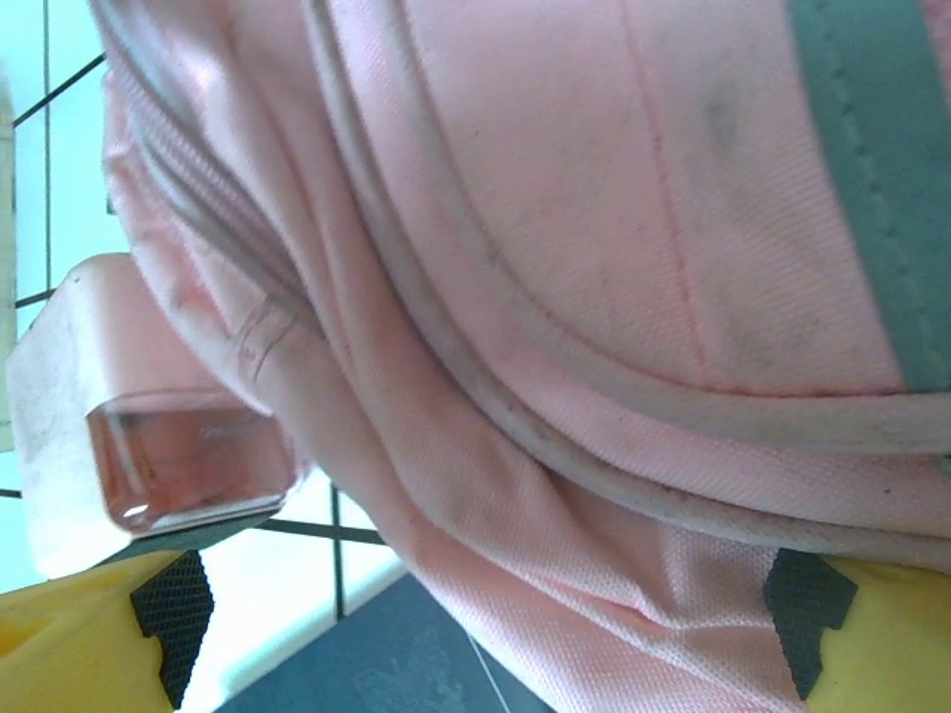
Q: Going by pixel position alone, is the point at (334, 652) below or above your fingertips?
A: below
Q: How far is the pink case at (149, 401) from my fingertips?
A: about 10.1 centimeters
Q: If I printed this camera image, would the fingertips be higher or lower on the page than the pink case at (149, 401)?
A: lower
